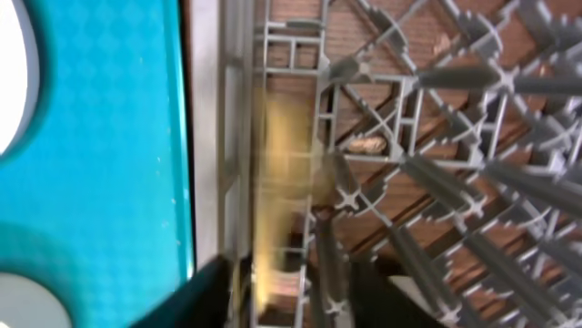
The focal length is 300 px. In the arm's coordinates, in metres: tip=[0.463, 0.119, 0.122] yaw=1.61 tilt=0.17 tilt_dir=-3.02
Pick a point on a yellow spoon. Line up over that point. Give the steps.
Yellow spoon: at (283, 182)
Spot straight below the gripper: (291, 170)
Error right in the picture ≈ -0.005 m
Error up in the picture ≈ -0.009 m
Picture right, in the arm's axes = (cos(yaw), sin(yaw)) = (cos(1.61), sin(1.61)) = (-0.039, 0.999)
Picture up, in the arm's axes = (-sin(yaw), cos(yaw)) = (-0.999, -0.039)
Move = error right * picture right + error up * picture up = -0.005 * (-0.039, 0.999) + (-0.009) * (-0.999, -0.039) = (0.009, -0.005) m
New position = tip + move = (0.463, 0.119) + (0.009, -0.005) = (0.472, 0.114) m
Distance to move = sqrt(0.009^2 + (-0.005)^2) = 0.010 m
Already lined up (within 0.02 m)? 0.010 < 0.02, so yes
